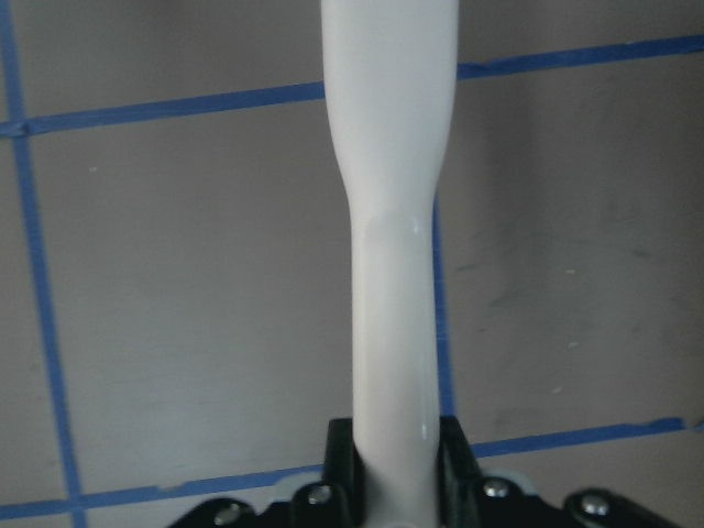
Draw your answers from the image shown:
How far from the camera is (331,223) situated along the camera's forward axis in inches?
12.30

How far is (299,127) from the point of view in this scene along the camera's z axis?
0.31 meters

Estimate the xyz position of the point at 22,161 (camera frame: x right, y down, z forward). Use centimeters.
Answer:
(-19.9, -6.3, 30.5)

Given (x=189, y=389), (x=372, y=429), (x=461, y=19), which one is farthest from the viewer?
(x=189, y=389)

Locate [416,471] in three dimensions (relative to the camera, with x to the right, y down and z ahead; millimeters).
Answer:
(17, 54, 134)

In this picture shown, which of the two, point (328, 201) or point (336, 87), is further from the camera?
point (328, 201)

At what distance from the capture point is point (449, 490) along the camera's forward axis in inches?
5.29

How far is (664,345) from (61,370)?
38.2 centimetres

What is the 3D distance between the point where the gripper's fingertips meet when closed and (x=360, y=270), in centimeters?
6.0

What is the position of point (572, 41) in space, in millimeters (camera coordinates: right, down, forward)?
(131, -134, 304)

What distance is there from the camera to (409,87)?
0.14 meters

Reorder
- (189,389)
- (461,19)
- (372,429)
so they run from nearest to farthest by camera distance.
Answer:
1. (372,429)
2. (461,19)
3. (189,389)

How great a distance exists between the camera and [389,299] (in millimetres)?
138

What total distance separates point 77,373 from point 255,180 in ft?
0.54

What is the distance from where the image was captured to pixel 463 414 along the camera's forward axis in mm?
327

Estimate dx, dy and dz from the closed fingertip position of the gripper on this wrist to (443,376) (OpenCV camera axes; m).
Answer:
(0.045, 0.013, 0.164)

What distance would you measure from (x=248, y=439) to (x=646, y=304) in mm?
267

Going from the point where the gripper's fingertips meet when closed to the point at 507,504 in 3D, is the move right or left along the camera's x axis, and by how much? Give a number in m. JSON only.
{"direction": "right", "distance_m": 0.021}

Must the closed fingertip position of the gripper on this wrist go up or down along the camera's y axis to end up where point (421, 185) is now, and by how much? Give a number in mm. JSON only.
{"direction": "up", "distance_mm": 81}

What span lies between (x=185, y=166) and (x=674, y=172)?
0.30m

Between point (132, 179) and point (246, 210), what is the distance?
71 mm

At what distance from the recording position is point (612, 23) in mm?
303

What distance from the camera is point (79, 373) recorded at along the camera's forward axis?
0.32m

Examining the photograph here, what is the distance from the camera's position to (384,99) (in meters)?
0.14

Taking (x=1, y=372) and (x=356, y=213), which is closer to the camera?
(x=356, y=213)

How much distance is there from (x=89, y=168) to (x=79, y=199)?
2.0cm

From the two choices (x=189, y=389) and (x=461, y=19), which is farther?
(x=189, y=389)
